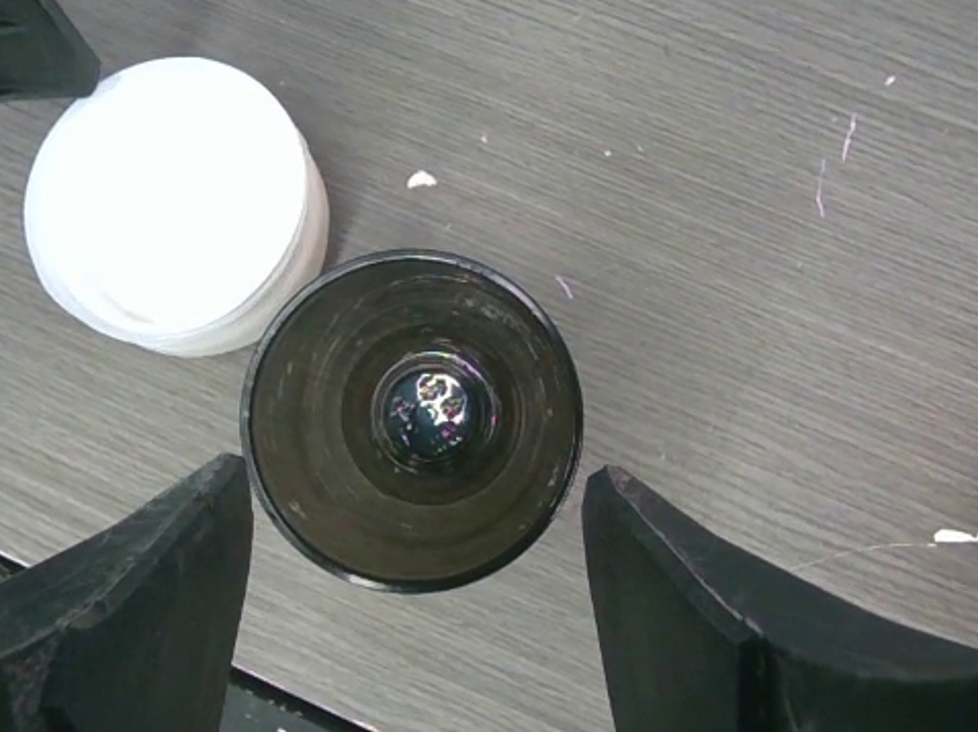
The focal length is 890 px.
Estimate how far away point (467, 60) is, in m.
0.32
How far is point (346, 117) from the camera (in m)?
0.33
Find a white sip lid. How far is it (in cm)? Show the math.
Location: (174, 205)
Endpoints: (78, 318), (275, 100)
Apparent size = sqrt((275 - 78)^2 + (318 - 100)^2) = 294 px
Actual size: about 9.1 cm
Distance from the camera = focal length * actual size / apparent size = 890 * 9.1 / 294 = 27.5 cm
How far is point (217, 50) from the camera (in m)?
0.33
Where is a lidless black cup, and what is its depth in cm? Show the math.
Location: (416, 338)
Endpoints: (242, 422), (582, 422)
Apparent size = 582 - 242 = 340 px
Actual size: about 8.8 cm
Distance from the camera = focal length * actual size / apparent size = 890 * 8.8 / 340 = 23.0 cm
